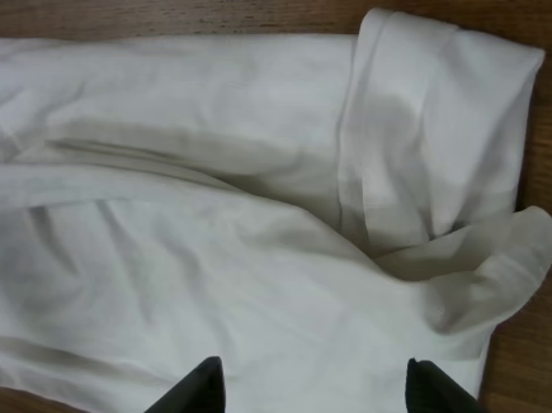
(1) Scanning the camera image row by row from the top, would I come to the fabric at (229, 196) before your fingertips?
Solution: yes
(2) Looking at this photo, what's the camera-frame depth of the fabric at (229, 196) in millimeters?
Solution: 213 mm
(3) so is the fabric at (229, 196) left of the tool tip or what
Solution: yes
